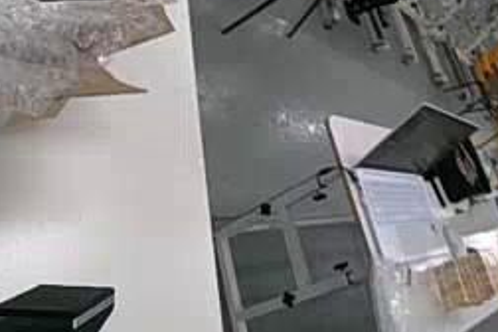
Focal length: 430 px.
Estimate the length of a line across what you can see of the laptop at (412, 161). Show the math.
Physical size ≈ 36.3 cm
Edges: (390, 260), (425, 106)
Size in the image = √((425 − 390)² + (260 − 106)²) = 158 px
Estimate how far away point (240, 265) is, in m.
1.64
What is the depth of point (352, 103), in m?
2.87
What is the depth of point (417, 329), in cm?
93.1
